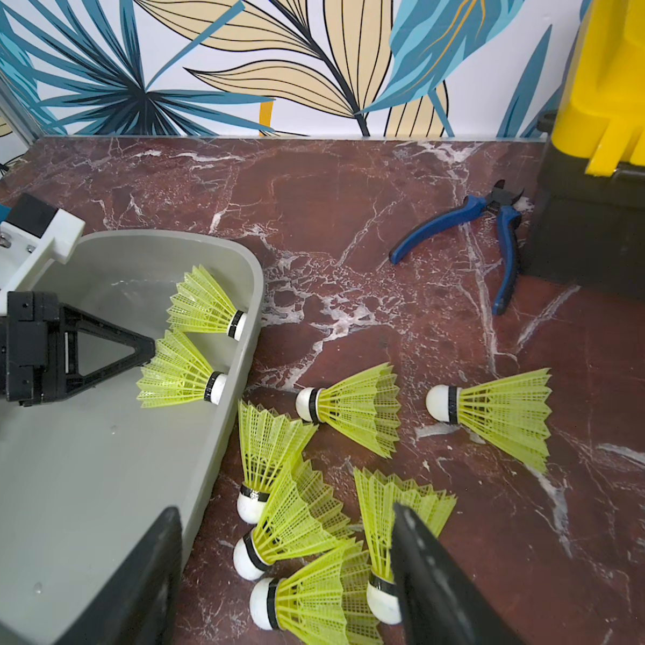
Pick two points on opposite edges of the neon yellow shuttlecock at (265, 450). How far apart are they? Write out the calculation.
Physical span ≈ 7.6 cm
Edge pixels: (242, 519), (278, 414)
Span in pixels = √((278 - 242)² + (519 - 414)²) = 111 px
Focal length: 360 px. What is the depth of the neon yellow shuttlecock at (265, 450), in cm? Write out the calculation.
Depth = focal length · physical span / span in pixels = 360 · 7.6 / 111 = 24.6 cm
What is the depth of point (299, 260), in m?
0.40
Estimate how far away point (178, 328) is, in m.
0.35
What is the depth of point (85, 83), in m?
0.60
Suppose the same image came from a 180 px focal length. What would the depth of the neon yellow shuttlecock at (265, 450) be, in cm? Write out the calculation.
Depth = focal length · physical span / span in pixels = 180 · 7.6 / 111 = 12.3 cm
